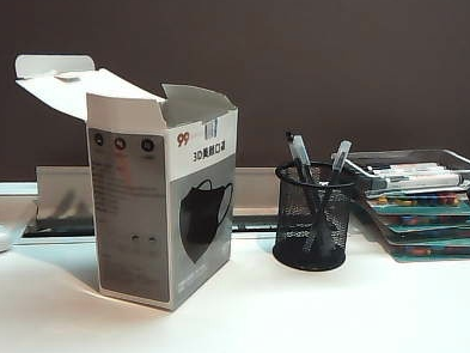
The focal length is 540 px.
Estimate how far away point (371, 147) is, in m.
0.79
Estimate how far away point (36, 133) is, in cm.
69.9
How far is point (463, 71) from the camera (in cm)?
77.2
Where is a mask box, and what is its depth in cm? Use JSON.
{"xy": [162, 153], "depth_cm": 44.6}
